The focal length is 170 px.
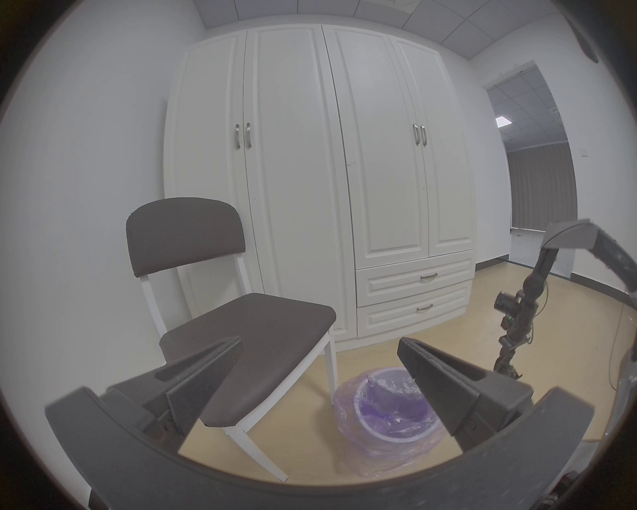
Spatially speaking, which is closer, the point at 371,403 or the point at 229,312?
the point at 371,403

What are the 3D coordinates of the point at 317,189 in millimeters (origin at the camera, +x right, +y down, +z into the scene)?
(-4, -262, 656)

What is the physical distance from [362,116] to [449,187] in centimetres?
55.4

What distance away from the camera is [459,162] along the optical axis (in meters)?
0.70

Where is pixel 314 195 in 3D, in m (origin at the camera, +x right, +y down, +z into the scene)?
(-0.016, -0.238, 0.660)

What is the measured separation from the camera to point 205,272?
2.162 feet

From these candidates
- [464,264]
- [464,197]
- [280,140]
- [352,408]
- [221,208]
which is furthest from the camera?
[464,264]

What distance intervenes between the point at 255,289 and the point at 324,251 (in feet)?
1.09

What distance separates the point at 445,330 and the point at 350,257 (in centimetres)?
75.3

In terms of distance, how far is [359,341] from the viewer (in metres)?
0.83

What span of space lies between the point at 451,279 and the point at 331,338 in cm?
79.3

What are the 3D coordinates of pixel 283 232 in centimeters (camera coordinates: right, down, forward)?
(-13.9, -9.3, 67.4)

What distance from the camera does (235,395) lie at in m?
0.20

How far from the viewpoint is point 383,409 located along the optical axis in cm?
38.8

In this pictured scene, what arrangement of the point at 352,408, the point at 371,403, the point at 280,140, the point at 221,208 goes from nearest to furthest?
the point at 352,408 < the point at 371,403 < the point at 221,208 < the point at 280,140

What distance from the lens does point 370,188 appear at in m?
0.68

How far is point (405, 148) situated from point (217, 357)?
918 mm

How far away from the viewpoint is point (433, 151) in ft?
2.21

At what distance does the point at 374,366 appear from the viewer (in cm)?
70.3

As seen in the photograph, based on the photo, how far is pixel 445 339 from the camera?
0.75 m

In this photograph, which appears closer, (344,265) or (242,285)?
(242,285)

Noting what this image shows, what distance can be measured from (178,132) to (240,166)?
375mm

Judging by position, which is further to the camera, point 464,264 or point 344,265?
point 464,264
